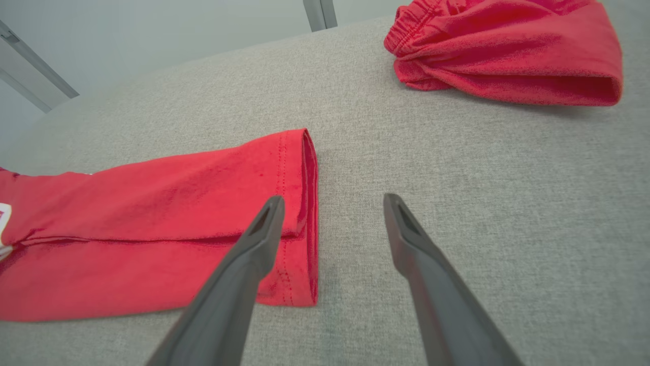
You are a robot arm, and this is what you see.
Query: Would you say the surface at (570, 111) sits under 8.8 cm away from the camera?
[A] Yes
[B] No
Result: B
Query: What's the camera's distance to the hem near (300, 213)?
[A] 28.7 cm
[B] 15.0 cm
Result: B
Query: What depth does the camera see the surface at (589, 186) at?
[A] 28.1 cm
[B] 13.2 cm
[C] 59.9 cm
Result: B
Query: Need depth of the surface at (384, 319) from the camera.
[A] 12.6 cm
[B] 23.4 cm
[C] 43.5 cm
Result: A
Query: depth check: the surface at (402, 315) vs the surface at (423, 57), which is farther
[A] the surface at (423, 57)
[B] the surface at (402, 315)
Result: A
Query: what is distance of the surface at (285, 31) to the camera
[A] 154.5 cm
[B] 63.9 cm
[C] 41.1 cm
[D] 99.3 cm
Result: B
